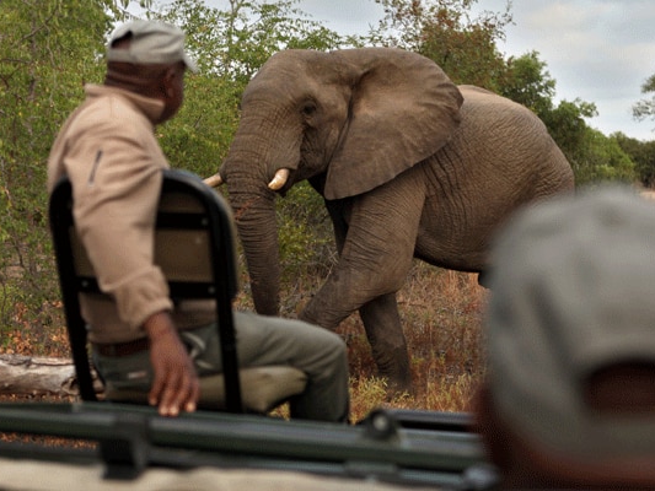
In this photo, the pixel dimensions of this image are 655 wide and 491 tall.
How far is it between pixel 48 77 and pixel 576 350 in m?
6.69

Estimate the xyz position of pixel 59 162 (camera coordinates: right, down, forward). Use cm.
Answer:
(-72, -22, 300)

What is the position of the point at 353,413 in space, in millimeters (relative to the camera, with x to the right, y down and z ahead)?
(155, 1010, 6710)

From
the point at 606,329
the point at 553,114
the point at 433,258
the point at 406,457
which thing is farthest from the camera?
the point at 553,114

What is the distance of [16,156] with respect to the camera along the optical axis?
7.85 meters

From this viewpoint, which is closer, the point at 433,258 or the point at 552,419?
the point at 552,419

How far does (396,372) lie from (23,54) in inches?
138

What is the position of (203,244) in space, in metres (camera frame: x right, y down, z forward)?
(-0.31, 0.00, 2.74)

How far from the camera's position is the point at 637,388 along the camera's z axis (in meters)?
1.35

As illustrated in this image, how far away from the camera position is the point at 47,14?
8084mm

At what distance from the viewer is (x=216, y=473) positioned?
1.79m

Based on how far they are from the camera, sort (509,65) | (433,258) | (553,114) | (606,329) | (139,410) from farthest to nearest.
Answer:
(553,114)
(509,65)
(433,258)
(139,410)
(606,329)

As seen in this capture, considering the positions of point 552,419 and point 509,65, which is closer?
point 552,419

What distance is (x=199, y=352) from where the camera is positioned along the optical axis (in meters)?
2.88

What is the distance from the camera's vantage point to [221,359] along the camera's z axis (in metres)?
2.79

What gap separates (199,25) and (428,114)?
19.3 feet

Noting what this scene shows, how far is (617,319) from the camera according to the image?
4.40 feet

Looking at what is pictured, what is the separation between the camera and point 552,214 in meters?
1.49

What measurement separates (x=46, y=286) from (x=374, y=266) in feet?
7.74

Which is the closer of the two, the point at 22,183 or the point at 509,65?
the point at 22,183

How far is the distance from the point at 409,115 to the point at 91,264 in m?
5.49

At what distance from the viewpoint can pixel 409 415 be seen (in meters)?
2.77

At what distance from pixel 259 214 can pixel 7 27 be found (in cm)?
240
